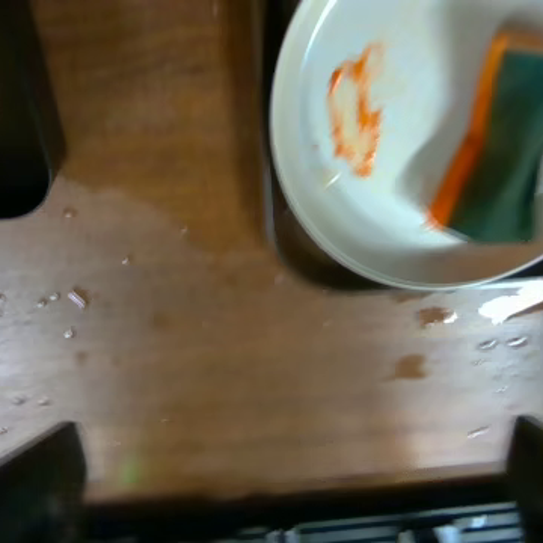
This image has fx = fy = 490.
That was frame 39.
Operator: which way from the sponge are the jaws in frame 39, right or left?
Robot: Left
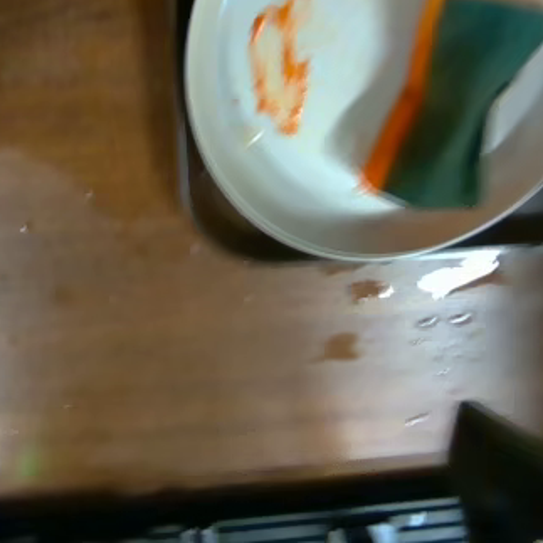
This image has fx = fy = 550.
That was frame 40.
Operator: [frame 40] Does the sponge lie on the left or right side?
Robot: Right
